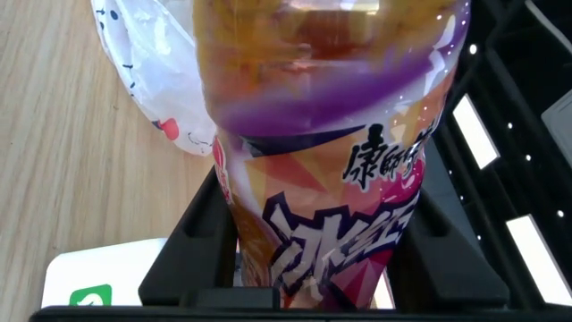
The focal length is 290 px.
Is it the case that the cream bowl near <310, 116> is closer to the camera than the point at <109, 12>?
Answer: no cream bowl in view
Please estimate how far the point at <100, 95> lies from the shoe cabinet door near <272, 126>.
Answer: not in frame
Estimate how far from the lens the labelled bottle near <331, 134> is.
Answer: about 6.0 cm
